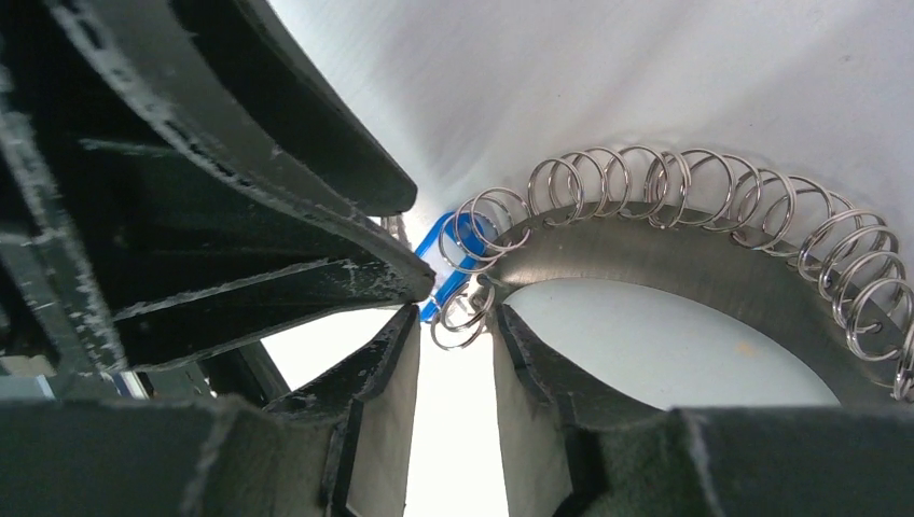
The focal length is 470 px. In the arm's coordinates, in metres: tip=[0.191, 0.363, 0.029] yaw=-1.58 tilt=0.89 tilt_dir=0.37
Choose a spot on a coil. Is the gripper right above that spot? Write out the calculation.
Coil: at (848, 237)
Spot straight below the gripper: (480, 301)
Error right in the picture: about 0.106 m
Error up in the picture: about 0.025 m
Picture right, in the arm's axes = (cos(yaw), sin(yaw)) = (cos(-1.58), sin(-1.58)) = (-0.009, -1.000)
Picture up, in the arm's axes = (-sin(yaw), cos(yaw)) = (1.000, -0.009)
Move = error right * picture right + error up * picture up = 0.106 * (-0.009, -1.000) + 0.025 * (1.000, -0.009) = (0.024, -0.106) m
Target = tip + move = (0.191, 0.363) + (0.024, -0.106) = (0.215, 0.257) m
Length of the move = sqrt(0.024^2 + (-0.106)^2) = 0.109 m
Lined up (within 0.02 m)? 0.109 >= 0.02, so no
